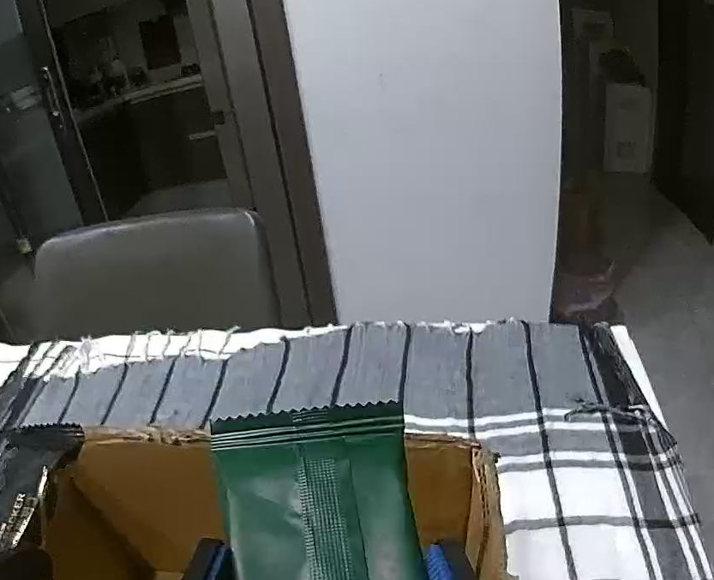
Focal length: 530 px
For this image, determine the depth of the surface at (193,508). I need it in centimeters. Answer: About 25.2 centimeters.
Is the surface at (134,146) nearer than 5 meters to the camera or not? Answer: Yes.
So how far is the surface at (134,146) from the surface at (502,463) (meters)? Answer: About 3.472 meters.
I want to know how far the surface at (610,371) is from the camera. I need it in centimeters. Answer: About 44.8 centimeters.
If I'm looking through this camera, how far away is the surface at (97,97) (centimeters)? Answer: About 311.8 centimeters.
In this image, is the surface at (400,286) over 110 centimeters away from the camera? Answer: Yes.
